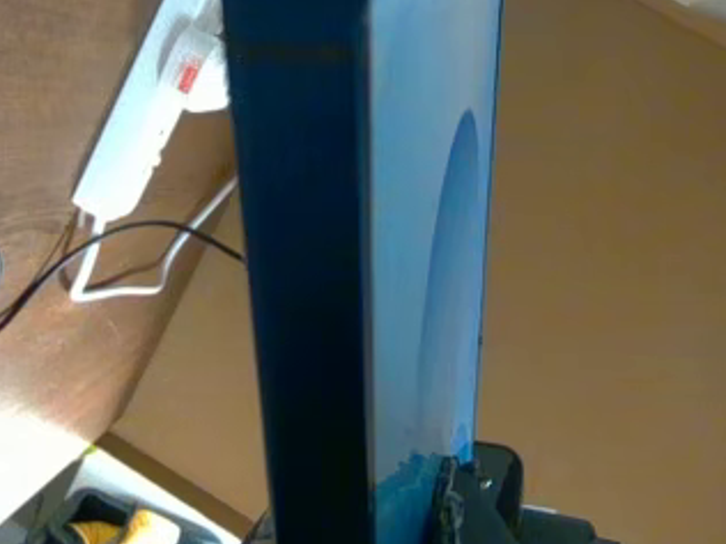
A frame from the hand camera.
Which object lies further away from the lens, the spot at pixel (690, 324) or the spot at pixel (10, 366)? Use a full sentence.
Between the spot at pixel (690, 324) and the spot at pixel (10, 366), the greater distance from the camera belongs to the spot at pixel (690, 324).
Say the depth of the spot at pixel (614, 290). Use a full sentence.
From the look of it, the spot at pixel (614, 290) is 87.3 cm from the camera.
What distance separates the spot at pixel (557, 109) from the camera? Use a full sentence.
The spot at pixel (557, 109) has a depth from the camera of 85.1 cm.
